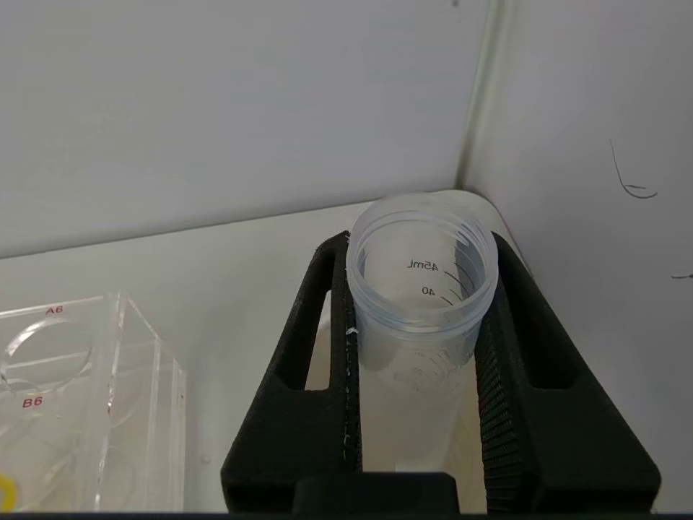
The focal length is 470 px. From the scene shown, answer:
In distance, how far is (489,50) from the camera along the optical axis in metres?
0.26

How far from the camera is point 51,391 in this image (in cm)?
19.8

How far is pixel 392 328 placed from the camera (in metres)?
0.10

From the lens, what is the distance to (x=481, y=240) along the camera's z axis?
0.358 feet

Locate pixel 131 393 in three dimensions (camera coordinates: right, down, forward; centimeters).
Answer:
(-9.7, 6.1, 21.8)

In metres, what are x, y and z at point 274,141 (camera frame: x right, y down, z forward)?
(-0.041, -0.068, 0.272)

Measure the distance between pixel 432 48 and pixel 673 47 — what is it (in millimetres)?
127

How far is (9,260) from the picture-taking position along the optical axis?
29.4 centimetres

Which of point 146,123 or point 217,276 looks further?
point 217,276

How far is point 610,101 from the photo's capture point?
175mm

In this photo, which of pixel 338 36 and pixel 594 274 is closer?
pixel 594 274

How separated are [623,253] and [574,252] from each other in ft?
0.11

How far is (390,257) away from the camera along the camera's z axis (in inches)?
4.83

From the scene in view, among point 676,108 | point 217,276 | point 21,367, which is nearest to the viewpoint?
point 676,108

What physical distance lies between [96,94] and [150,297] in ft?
0.36

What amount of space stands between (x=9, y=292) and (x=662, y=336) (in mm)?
330

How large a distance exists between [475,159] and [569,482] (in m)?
0.27

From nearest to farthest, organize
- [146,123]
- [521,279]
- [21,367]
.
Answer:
[521,279] → [21,367] → [146,123]

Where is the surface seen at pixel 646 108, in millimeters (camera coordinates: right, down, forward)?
(105, -53, 158)

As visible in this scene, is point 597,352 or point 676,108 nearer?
point 676,108

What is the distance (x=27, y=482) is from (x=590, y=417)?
199 millimetres

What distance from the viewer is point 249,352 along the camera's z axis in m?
0.25

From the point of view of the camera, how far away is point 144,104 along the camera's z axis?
239 mm
